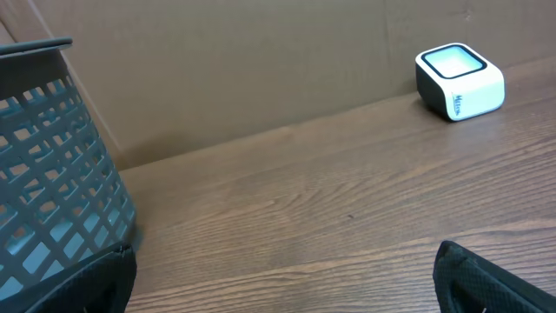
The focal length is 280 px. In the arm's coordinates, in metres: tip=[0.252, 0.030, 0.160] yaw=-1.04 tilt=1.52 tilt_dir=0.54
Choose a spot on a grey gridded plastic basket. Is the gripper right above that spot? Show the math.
Grey gridded plastic basket: at (68, 209)
Where the gripper would land: below the picture
Gap right in the picture ≈ -0.231 m
Gap up in the picture ≈ 0.151 m
Picture right, in the arm's axes = (cos(yaw), sin(yaw)) = (cos(-1.04), sin(-1.04)) = (0.506, -0.862)
Picture up, in the arm's axes = (-sin(yaw), cos(yaw)) = (0.862, 0.506)
Move = gap right × picture right + gap up × picture up = -0.231 × (0.506, -0.862) + 0.151 × (0.862, 0.506) = (0.013, 0.276) m
New position = tip + move = (0.252, 0.030) + (0.013, 0.276) = (0.265, 0.306) m
Distance to move = √(0.013² + 0.276²) = 0.276 m
Lined up (within 0.02 m)? 0.276 ≥ 0.02, so no
